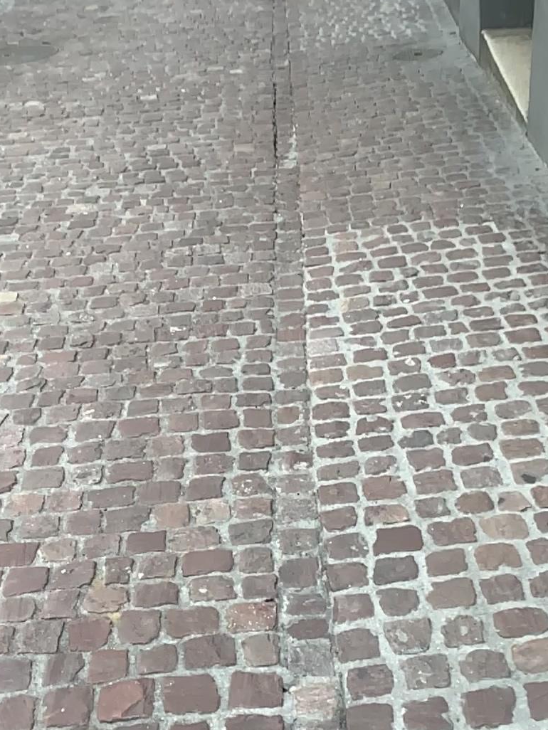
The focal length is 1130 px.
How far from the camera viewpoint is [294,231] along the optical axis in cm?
435

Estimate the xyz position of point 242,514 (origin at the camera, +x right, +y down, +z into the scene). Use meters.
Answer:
(-0.08, 0.35, 2.68)

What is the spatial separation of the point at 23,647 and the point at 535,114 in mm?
3284

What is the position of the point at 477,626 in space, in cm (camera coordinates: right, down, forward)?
(40, 52, 223)

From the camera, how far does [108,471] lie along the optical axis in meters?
2.90

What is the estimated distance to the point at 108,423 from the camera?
3.12 metres

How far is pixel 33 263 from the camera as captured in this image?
429 centimetres

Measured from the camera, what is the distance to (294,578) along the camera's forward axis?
245 centimetres

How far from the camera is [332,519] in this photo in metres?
2.63

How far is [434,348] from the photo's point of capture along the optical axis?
334 centimetres

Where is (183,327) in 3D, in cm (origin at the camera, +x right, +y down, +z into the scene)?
(-29, -12, 366)

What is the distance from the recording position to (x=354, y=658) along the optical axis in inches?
86.8

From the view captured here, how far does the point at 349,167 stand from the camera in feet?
16.2
